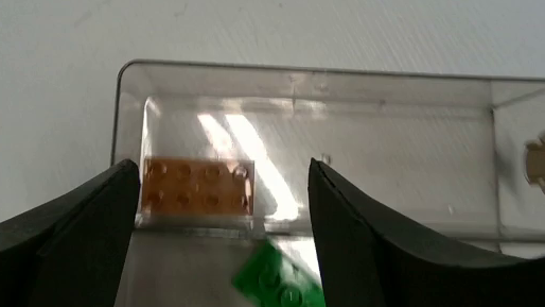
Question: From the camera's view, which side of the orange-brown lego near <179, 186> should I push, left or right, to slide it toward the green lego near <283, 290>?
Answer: left

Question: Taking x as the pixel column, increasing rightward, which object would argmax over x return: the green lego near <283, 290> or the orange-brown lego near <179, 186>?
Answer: the green lego

